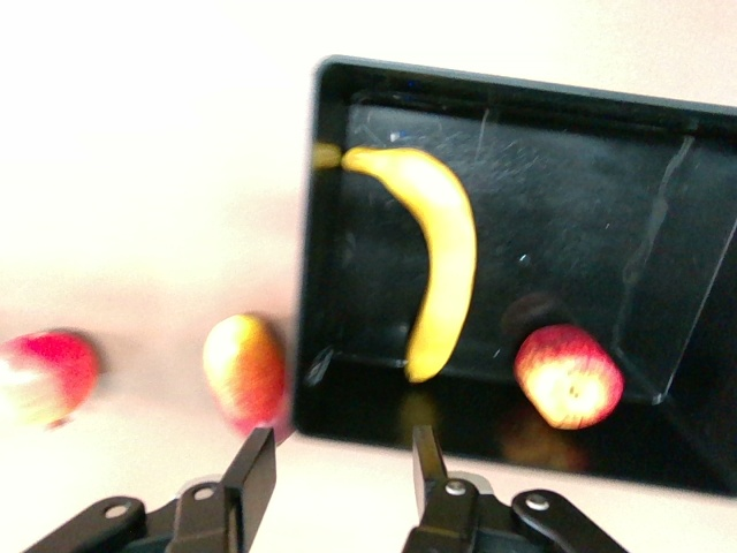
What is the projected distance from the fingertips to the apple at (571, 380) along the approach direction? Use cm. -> Still 15.6 centimeters.
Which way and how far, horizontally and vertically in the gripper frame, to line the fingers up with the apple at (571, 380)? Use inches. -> You'd move 6.1 inches to the right and 0.9 inches down.
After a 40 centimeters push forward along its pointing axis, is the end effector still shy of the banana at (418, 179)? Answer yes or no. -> No
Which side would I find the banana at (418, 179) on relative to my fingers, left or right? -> Right, I think.
